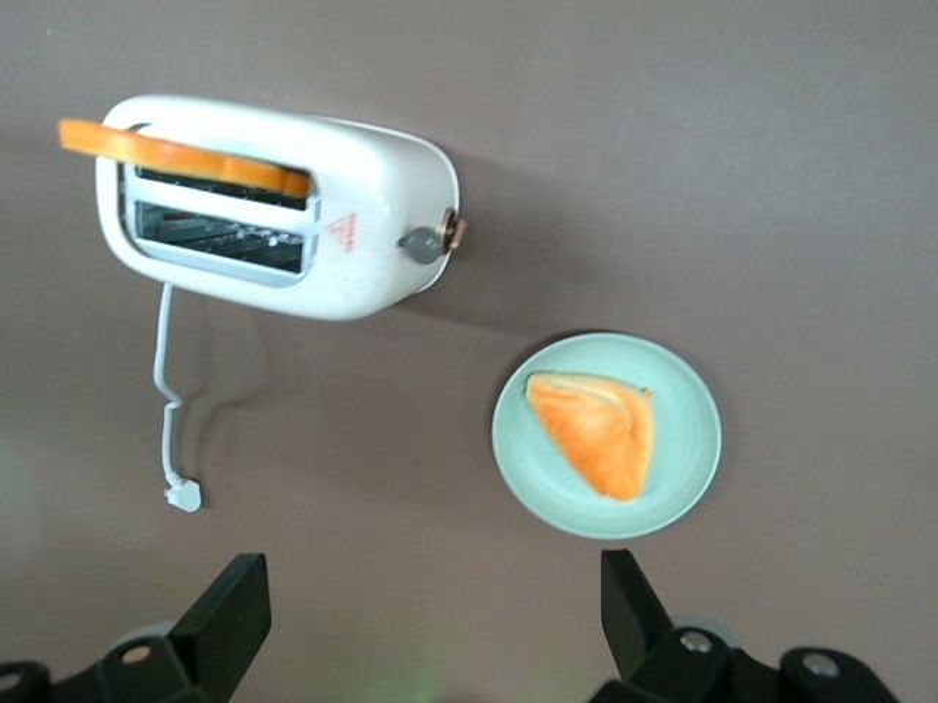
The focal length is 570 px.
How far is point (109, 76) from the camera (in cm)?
53.7
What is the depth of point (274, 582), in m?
0.67
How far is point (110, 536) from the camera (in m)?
0.71
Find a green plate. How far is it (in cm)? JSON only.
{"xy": [535, 469], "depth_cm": 54.3}
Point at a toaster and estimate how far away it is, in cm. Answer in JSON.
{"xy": [359, 230], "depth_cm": 35.2}
